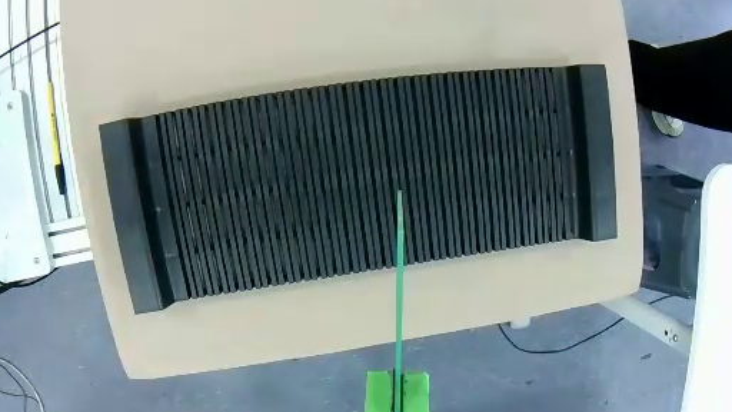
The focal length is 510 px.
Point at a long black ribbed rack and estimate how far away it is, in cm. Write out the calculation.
Position in the image: (259, 192)
Opposite edges: (349, 83), (378, 269)
Size in pixels = √((378 - 349)² + (269 - 83)²) = 188 px
Physical size ≈ 17.7 cm
Distance from the camera = focal length · physical size / size in pixels = 510 · 17.7 / 188 = 48.0 cm
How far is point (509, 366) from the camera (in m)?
1.612
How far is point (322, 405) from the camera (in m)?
1.548
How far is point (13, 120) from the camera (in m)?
0.524
